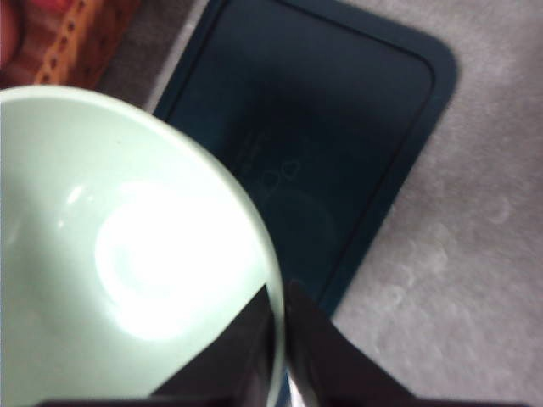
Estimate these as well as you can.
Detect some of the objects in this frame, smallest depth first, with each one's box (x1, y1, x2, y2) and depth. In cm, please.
1. orange plastic basket: [0, 0, 140, 88], 20.3 cm
2. dark blue tray: [155, 0, 456, 314], 22.9 cm
3. red fruit: [0, 0, 20, 69], 26.9 cm

